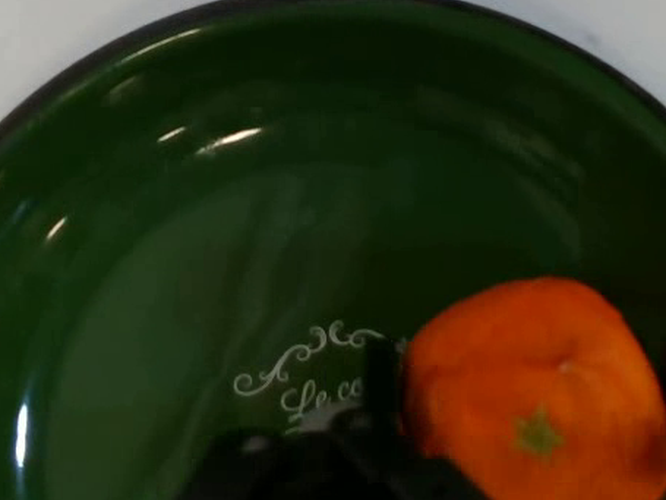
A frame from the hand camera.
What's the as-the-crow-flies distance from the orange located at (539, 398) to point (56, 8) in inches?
7.1
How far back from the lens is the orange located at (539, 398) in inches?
6.9
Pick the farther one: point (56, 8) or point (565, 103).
point (56, 8)
